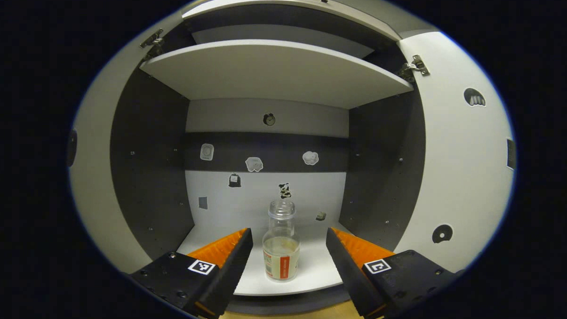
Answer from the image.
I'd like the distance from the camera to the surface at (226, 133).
14.8 inches from the camera.

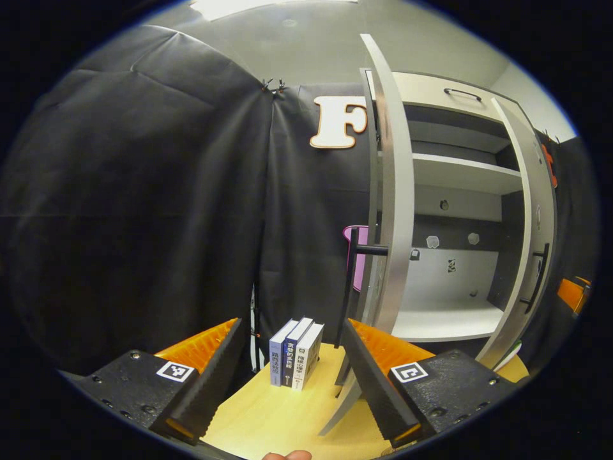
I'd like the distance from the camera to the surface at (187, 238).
17.3 inches from the camera.

